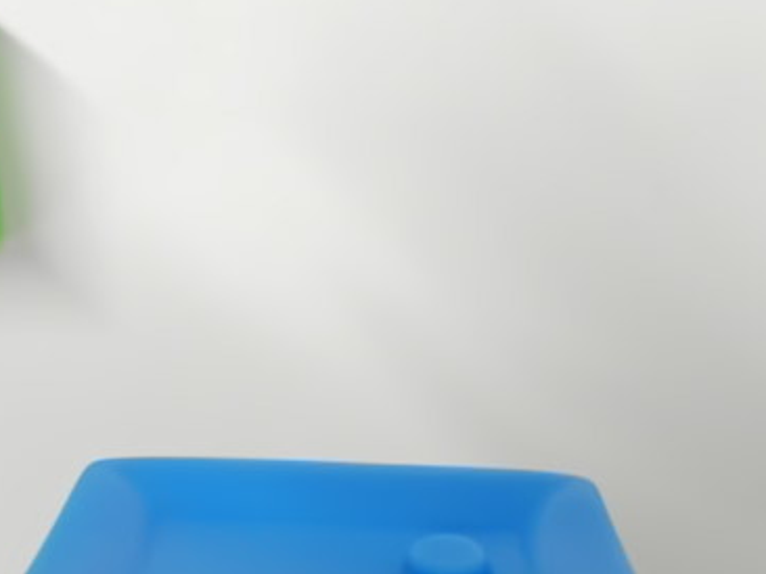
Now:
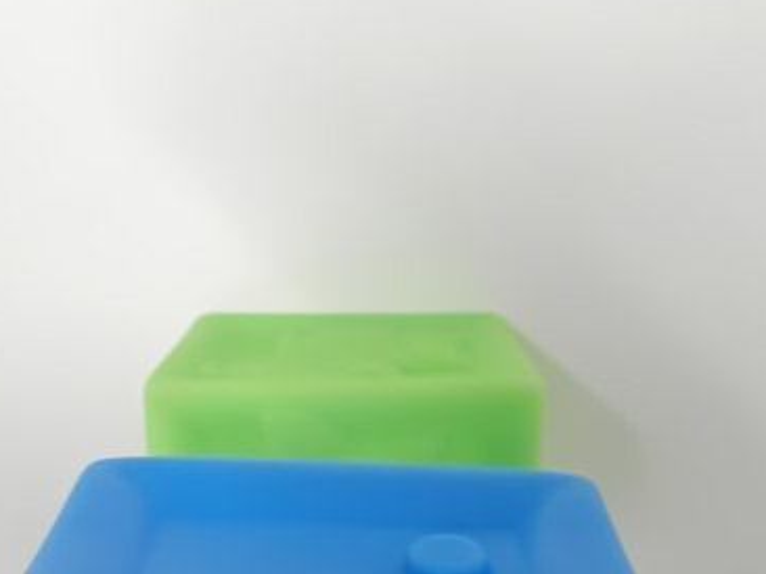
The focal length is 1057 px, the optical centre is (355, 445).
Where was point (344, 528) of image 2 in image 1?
moved
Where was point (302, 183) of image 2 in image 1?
out of view
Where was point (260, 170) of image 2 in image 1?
out of view
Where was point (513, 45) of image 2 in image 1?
out of view
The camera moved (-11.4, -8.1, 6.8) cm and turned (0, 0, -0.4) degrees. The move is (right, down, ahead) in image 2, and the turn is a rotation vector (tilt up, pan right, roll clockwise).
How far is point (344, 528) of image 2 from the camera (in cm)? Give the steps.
Match in image 1: it moved, so can't triangulate
Depth by eye ≈ 10.1 cm
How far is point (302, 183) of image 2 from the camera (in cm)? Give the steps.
Match in image 1: out of view, so can't triangulate
Depth by eye ≈ 18.0 cm
